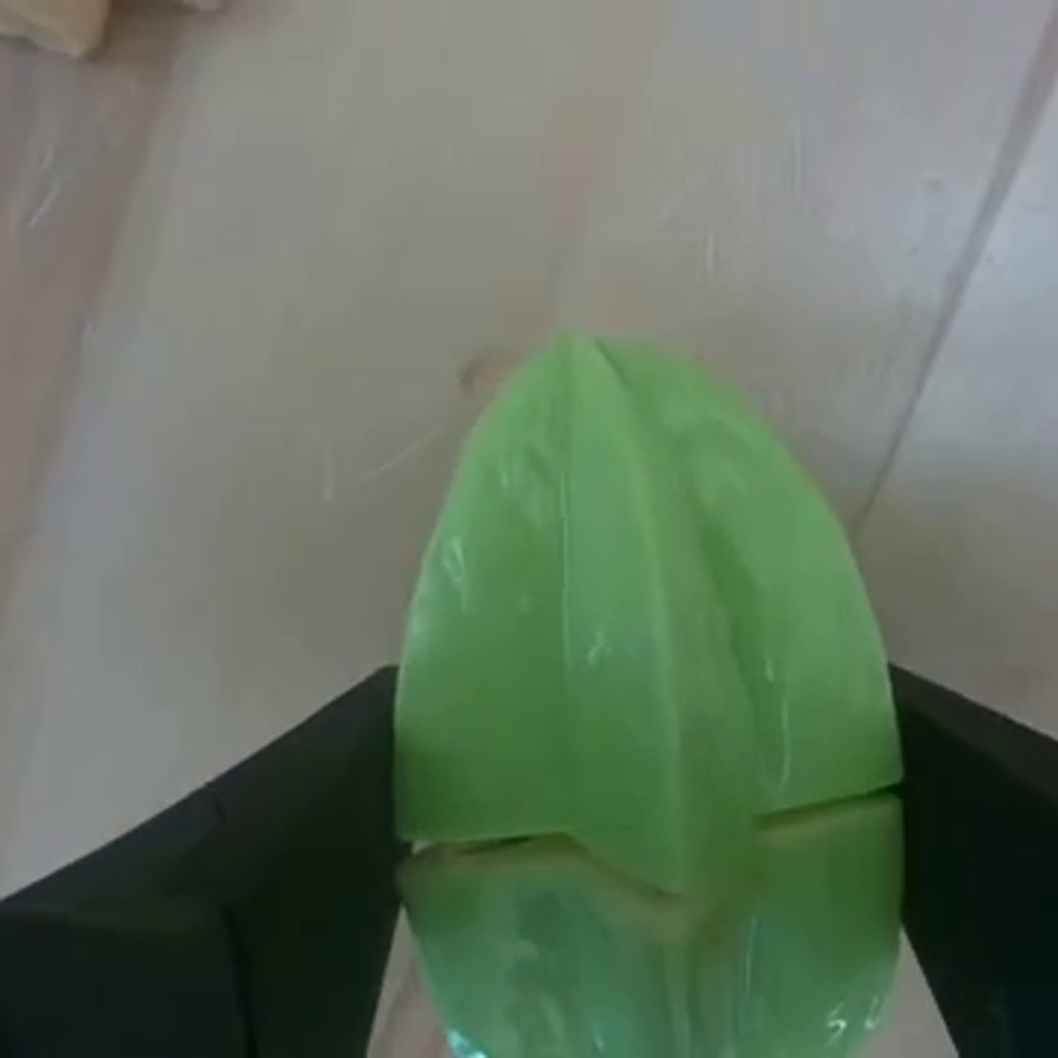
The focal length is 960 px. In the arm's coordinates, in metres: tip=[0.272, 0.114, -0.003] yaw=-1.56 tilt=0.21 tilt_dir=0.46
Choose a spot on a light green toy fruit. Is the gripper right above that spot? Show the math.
Light green toy fruit: pixel (648, 739)
Spot straight below the gripper: (636, 699)
Gap right in the picture ≈ 0.001 m
Gap up in the picture ≈ 0.005 m (as if seen from straight overhead; perspective puts the point's pixel below the landing spot)
Picture right, in the arm's axes = (cos(yaw), sin(yaw)) = (cos(-1.56), sin(-1.56)) = (0.011, -1.000)
Picture up, in the arm's axes = (-sin(yaw), cos(yaw)) = (1.000, 0.011)
Move = gap right × picture right + gap up × picture up = 0.001 × (0.011, -1.000) + 0.005 × (1.000, 0.011) = (0.005, -0.001) m
Goal = tip + move = (0.272, 0.114) + (0.005, -0.001) = (0.277, 0.113) m
Length of the move = √(0.005² + (-0.001)²) = 0.005 m
Lined up (within 0.02 m)? 0.005 < 0.02, so yes
